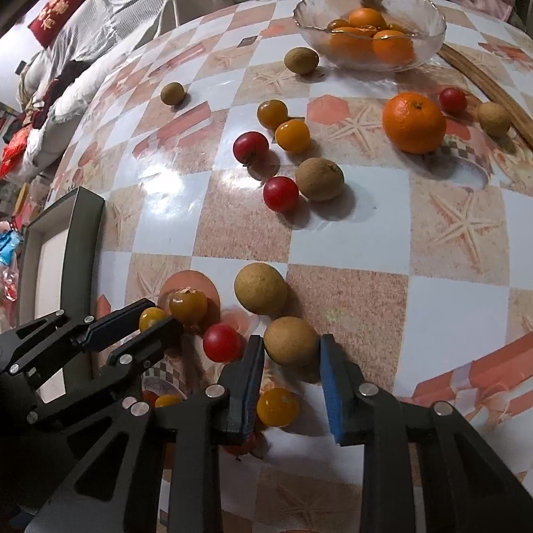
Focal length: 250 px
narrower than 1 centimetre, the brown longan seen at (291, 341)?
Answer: No.
